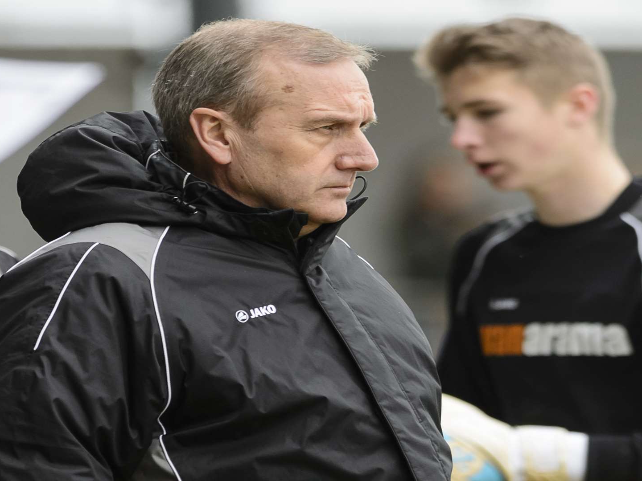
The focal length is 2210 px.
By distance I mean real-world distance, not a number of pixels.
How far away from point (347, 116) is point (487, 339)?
3.13m

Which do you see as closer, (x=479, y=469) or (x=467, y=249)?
(x=479, y=469)

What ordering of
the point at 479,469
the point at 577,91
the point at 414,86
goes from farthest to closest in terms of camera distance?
the point at 414,86 > the point at 577,91 > the point at 479,469

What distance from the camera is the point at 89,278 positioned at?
3.61 metres

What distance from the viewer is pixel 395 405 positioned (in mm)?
4038

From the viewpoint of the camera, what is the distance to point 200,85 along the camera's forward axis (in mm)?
4156

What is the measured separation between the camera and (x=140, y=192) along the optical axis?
3981mm

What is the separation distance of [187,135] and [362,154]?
1.11ft

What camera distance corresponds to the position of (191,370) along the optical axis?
3650 millimetres

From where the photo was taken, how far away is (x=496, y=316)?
282 inches

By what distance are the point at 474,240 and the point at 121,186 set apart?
3.82 m

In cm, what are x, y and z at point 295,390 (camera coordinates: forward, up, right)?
(377, -26, -4)

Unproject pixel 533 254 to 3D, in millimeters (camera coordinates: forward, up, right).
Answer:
(7245, -48, 699)

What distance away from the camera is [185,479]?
3.60 metres

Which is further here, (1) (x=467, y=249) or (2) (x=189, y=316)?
(1) (x=467, y=249)

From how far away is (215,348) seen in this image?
12.1ft

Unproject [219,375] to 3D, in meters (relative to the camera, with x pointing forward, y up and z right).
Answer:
(3.65, -0.22, -0.17)

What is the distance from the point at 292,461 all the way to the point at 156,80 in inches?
42.2

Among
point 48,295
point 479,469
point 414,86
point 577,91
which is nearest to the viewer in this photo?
point 48,295

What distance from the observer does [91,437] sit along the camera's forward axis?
3.49 meters

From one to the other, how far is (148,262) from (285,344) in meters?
0.29

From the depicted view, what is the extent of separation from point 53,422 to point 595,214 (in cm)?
389

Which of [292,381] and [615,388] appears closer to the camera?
[292,381]
